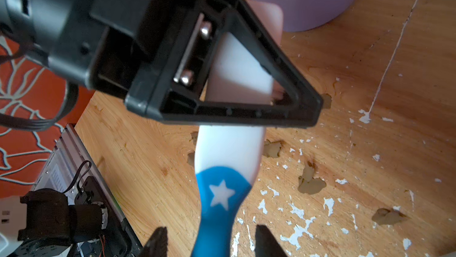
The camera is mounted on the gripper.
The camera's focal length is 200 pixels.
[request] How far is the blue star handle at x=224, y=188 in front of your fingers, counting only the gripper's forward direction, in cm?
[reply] 1 centimeter
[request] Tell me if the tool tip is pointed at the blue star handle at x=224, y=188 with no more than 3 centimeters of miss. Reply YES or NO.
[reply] YES
